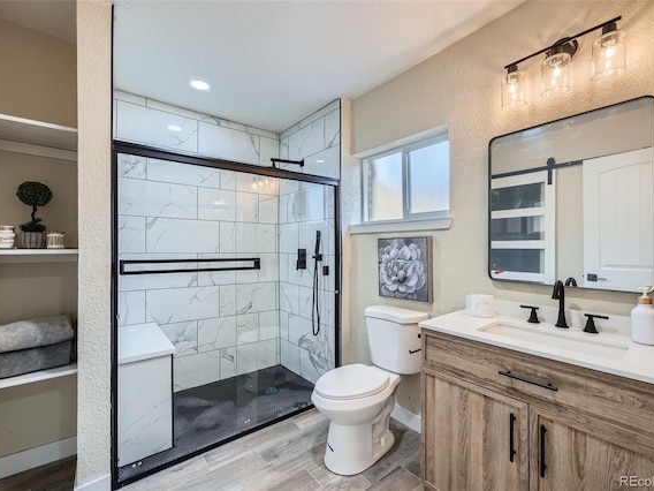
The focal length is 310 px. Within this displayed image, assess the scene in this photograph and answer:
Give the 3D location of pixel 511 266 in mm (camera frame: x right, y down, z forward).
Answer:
(977, 113, 1658)

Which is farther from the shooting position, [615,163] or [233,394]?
[233,394]

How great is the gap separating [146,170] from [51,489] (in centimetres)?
206

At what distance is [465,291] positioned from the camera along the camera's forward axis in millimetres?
1850

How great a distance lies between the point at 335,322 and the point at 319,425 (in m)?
0.77

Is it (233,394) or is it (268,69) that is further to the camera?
(233,394)

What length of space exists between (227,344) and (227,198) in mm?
1315

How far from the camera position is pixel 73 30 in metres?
1.78

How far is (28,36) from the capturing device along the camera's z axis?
1739 mm

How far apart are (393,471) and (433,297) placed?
3.34 ft

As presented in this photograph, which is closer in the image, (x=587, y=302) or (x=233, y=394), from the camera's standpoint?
(x=587, y=302)

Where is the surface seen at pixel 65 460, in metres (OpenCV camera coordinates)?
(-1.54, 1.26, 1.82)

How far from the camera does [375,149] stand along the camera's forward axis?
95.2 inches

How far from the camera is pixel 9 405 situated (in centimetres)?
168

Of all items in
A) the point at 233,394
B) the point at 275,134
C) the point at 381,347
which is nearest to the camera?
the point at 381,347

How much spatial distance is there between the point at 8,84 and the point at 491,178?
268cm

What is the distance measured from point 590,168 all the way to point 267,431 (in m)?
2.38

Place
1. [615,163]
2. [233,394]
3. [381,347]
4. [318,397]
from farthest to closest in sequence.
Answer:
[233,394], [381,347], [318,397], [615,163]

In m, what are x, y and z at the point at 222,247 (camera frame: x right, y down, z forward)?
(-0.93, 0.02, 2.79)

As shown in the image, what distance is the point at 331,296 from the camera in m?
2.67

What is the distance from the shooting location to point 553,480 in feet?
3.72

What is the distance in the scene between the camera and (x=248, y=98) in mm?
2556

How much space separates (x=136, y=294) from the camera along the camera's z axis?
7.99 ft
